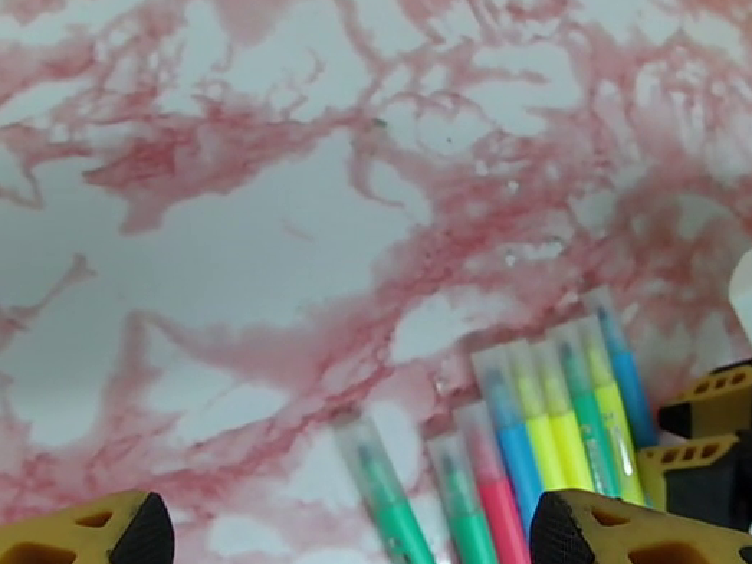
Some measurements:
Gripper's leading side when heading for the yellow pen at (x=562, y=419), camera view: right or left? right
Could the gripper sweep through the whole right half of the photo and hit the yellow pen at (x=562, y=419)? yes
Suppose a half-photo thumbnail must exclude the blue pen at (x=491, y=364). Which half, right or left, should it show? left
